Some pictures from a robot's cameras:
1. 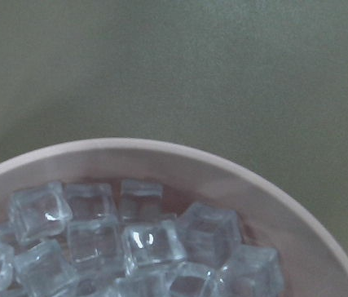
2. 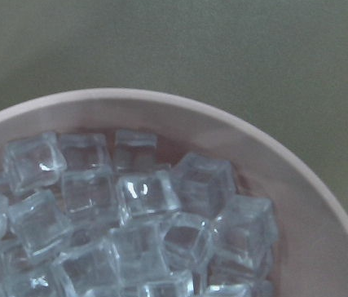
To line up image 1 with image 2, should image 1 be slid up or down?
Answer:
up
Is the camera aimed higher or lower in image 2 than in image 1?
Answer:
lower
